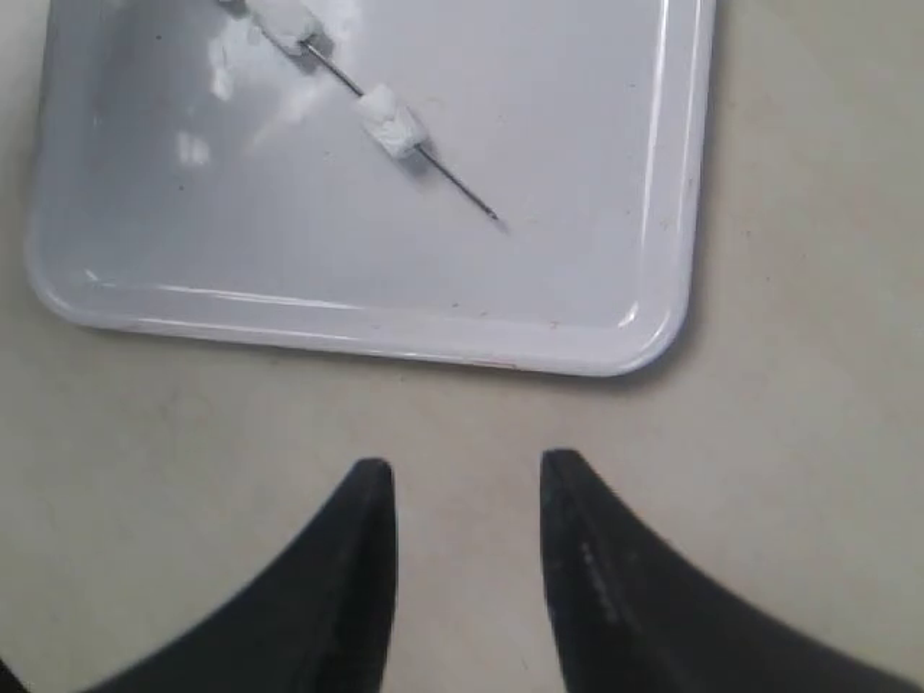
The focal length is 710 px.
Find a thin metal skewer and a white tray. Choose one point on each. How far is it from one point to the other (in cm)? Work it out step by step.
Thin metal skewer: at (322, 58), depth ≈ 28.6 cm
White tray: at (217, 202), depth ≈ 29.1 cm
Offset in the image plane ≈ 7.2 cm
Depth offset = 29.1 − 28.6 = 0.5 cm
Distance = √(offset in the image plane² + depth offset²) = √(7.2² + 0.5²) = 7.2 cm
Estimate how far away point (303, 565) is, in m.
0.084
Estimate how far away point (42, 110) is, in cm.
29.3
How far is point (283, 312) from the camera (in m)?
0.285
